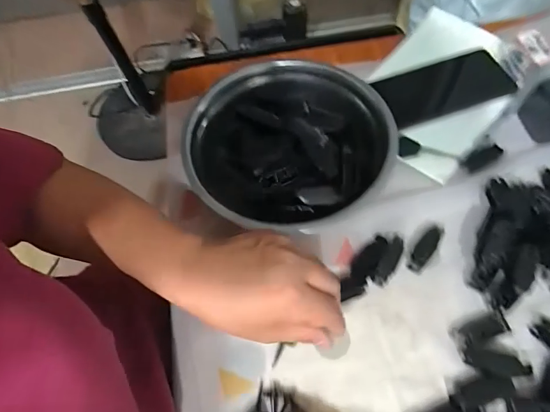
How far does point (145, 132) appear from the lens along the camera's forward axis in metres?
1.178

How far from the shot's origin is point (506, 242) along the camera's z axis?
0.323m

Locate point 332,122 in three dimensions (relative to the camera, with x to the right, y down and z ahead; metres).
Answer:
(0.061, -0.090, 0.394)

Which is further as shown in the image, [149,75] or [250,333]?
[149,75]

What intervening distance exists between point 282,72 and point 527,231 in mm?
291

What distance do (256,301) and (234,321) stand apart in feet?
0.075

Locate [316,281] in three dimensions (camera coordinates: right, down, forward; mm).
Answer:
(28, 51, 250)

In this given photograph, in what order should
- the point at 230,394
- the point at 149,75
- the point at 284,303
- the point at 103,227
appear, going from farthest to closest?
the point at 149,75 → the point at 230,394 → the point at 103,227 → the point at 284,303

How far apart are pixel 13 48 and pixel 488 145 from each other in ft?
5.188

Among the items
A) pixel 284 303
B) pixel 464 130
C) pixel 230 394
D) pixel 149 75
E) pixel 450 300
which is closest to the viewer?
pixel 284 303

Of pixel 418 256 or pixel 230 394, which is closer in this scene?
pixel 230 394

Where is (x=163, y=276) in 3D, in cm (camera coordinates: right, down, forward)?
(-7.7, 4.9, 25.4)

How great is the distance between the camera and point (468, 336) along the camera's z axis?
1.057ft

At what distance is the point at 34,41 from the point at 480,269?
5.193 ft

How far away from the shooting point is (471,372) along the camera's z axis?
1.014 feet

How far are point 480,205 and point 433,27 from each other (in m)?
0.240

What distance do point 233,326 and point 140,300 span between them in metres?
0.099

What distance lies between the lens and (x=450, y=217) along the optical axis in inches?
14.56

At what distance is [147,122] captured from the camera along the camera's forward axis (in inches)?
45.99

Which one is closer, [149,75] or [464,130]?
[464,130]

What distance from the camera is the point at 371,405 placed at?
0.304m

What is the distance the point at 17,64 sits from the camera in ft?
4.426

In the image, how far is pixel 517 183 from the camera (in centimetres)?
37.4
